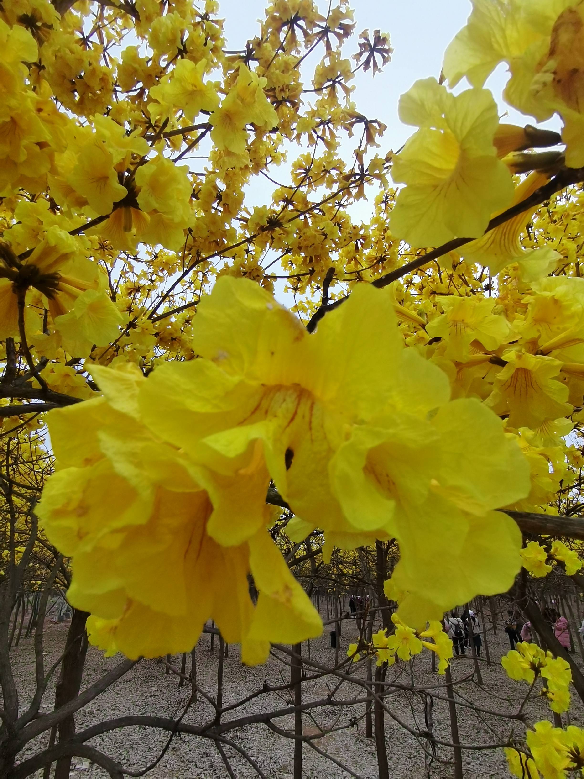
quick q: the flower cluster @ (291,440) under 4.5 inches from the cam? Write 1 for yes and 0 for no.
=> 0
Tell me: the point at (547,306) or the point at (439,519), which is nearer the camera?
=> point at (439,519)
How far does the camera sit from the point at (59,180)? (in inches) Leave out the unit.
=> 9.3
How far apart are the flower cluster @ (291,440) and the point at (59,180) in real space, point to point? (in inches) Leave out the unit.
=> 6.8
